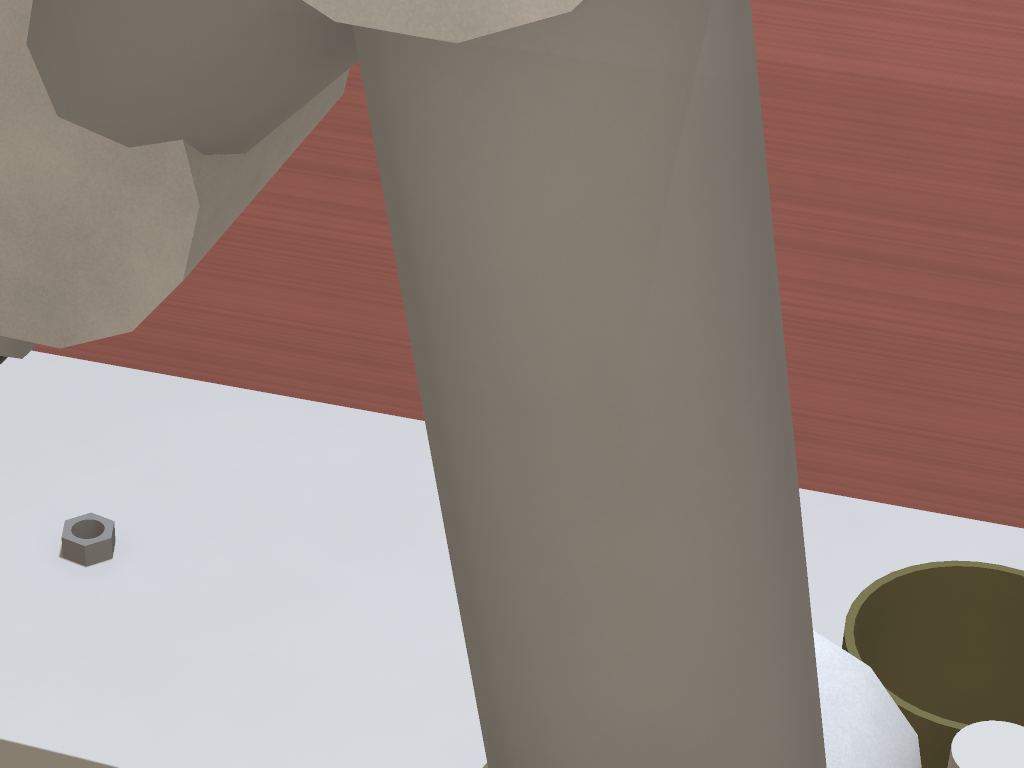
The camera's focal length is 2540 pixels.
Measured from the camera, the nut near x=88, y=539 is ninety-eight centimetres away.
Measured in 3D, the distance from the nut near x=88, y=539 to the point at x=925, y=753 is thirty-six centimetres.
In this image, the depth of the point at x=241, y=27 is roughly fifty-five centimetres.
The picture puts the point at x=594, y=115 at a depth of forty-eight centimetres.
